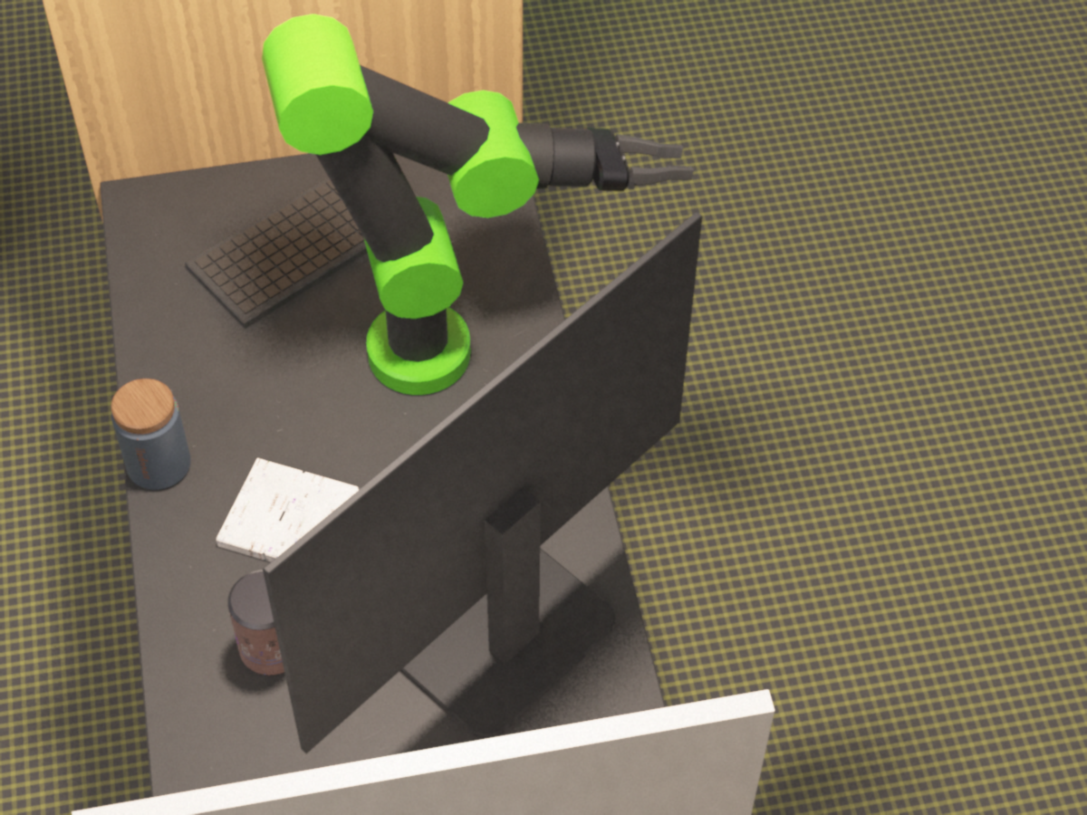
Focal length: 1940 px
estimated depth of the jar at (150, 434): 2.19 metres
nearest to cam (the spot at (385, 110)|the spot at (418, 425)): the spot at (385, 110)
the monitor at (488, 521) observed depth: 1.93 metres
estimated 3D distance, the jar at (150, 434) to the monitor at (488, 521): 0.48 metres
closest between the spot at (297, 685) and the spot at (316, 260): the spot at (297, 685)
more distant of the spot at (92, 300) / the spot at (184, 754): the spot at (92, 300)
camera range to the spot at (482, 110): 2.16 metres
